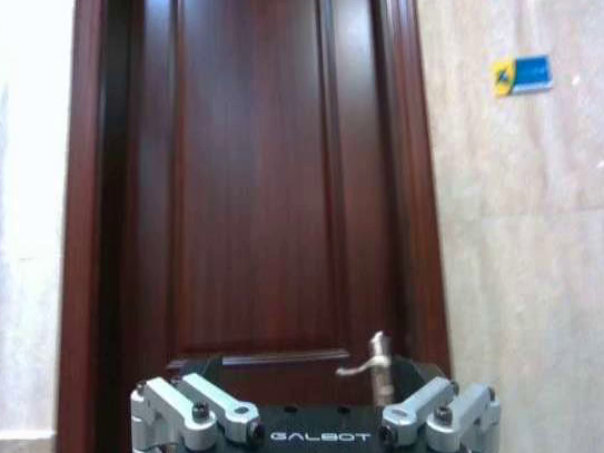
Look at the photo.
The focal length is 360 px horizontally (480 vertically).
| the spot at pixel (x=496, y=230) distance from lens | 77.7 cm |
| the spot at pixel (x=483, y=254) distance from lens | 76.9 cm |
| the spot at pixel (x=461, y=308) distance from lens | 75.3 cm |
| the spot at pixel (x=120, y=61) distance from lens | 95.4 cm |
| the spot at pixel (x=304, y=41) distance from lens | 98.9 cm |
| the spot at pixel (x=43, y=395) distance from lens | 76.0 cm |
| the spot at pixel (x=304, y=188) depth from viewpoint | 92.0 cm |
